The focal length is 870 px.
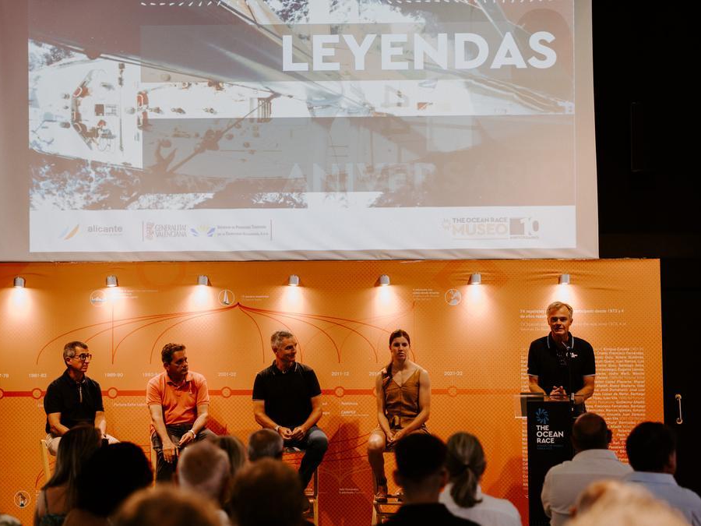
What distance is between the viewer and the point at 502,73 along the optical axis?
290 inches

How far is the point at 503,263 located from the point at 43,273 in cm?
396

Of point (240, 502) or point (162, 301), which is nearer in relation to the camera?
point (240, 502)

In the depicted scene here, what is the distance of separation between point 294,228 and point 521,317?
2077mm

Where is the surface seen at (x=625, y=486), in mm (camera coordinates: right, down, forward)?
(600, 489, 1928)

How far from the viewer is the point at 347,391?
742cm

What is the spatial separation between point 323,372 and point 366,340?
0.46 meters

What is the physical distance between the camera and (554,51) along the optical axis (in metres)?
7.41

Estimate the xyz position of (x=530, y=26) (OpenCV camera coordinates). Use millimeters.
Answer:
(1510, -1992, 7402)

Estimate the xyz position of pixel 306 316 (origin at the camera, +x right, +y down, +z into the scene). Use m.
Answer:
(-0.38, 0.46, 7.49)

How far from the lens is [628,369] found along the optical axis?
24.3 feet

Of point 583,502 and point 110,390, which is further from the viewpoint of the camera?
point 110,390

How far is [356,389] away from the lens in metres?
7.43

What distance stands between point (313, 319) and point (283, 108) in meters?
1.80

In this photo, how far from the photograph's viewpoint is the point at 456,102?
7.35 m

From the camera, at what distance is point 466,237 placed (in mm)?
7277

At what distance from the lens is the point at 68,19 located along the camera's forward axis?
740cm

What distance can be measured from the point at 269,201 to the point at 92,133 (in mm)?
1617

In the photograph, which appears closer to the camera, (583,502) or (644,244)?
(583,502)

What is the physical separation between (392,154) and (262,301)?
65.8 inches

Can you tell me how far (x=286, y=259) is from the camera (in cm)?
734
